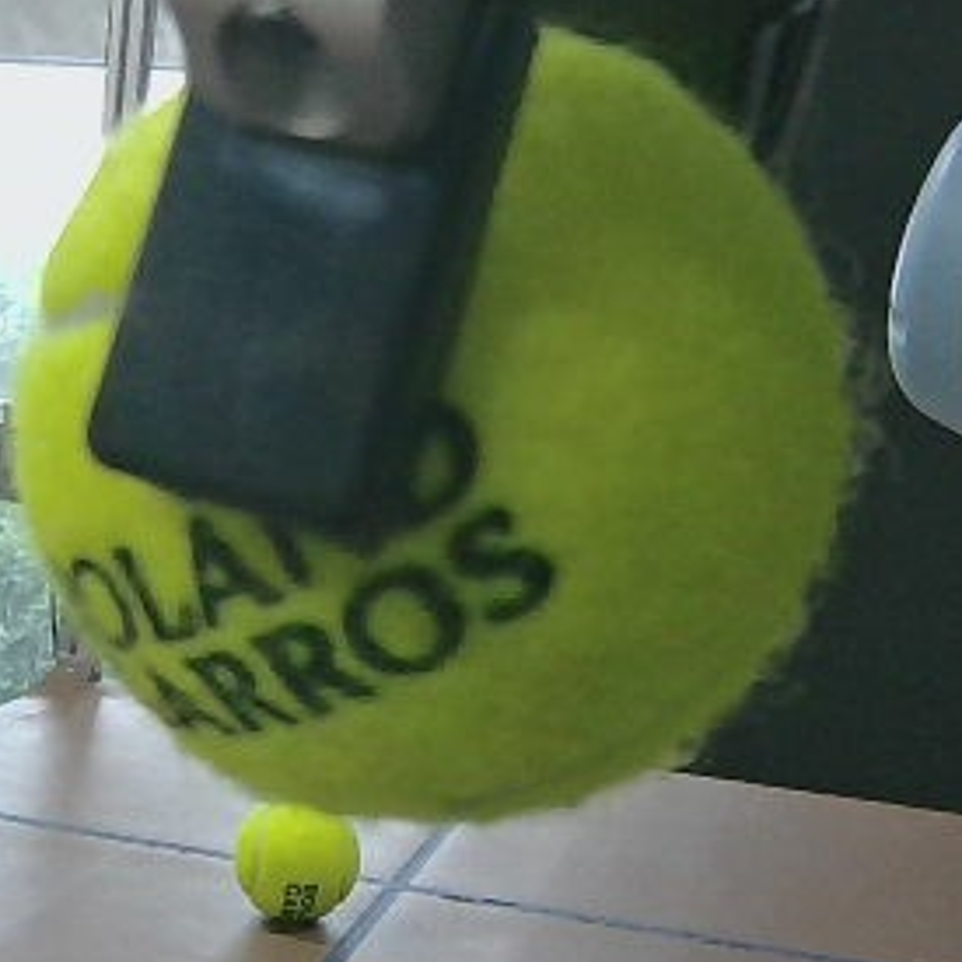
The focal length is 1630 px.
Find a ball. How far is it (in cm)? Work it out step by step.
Position in the image: (292, 848)
Opposite edges: (236, 865), (358, 865)
Apparent span = 358 - 236 = 122 px
Real span ~ 6.5 cm
Depth = focal length * real span / apparent span = 1630 * 6.5 / 122 = 86.8 cm
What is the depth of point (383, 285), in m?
0.151
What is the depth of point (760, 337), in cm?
17.6
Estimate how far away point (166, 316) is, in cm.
15.7
